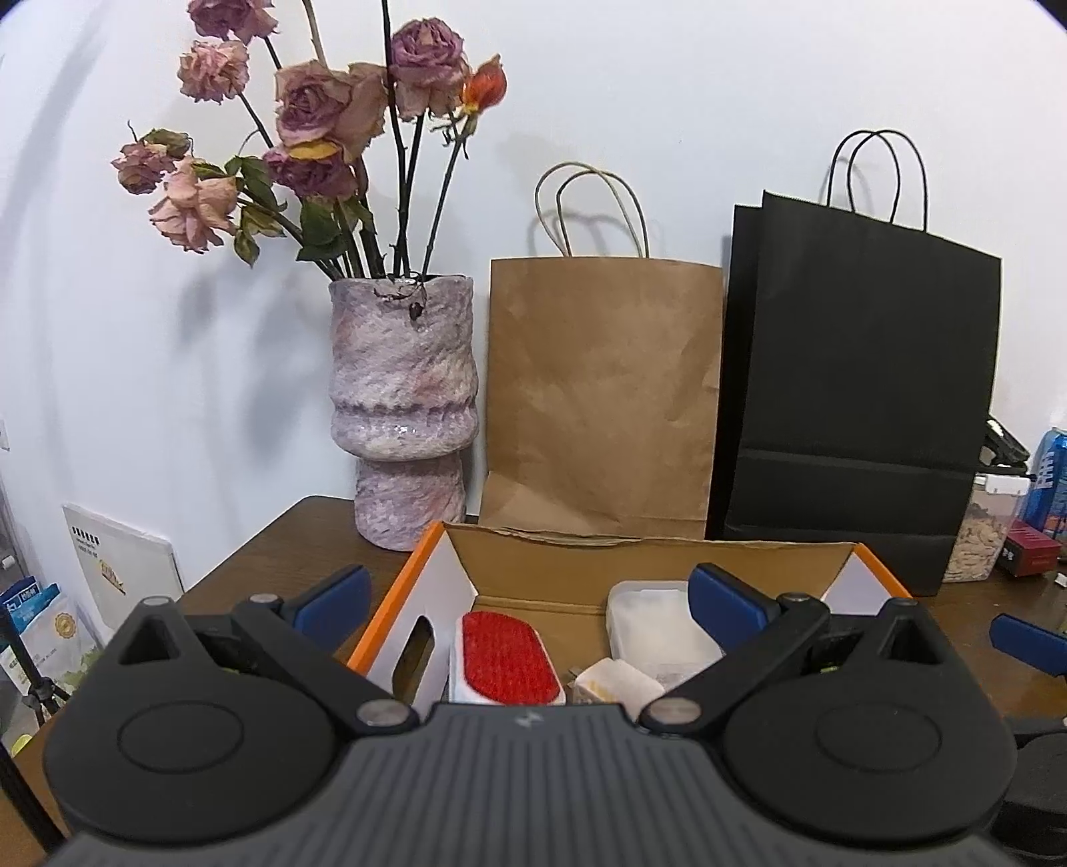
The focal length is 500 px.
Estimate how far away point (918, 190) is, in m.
0.359
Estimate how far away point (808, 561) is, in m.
0.338
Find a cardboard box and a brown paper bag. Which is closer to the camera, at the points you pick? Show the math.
Cardboard box: pixel (546, 579), depth ≈ 36.5 cm
Brown paper bag: pixel (601, 389), depth ≈ 41.7 cm
Depths: 36.5 < 41.7
Closer to the camera: cardboard box
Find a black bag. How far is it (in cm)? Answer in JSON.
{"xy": [861, 326], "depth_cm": 32.3}
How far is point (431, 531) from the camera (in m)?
0.337
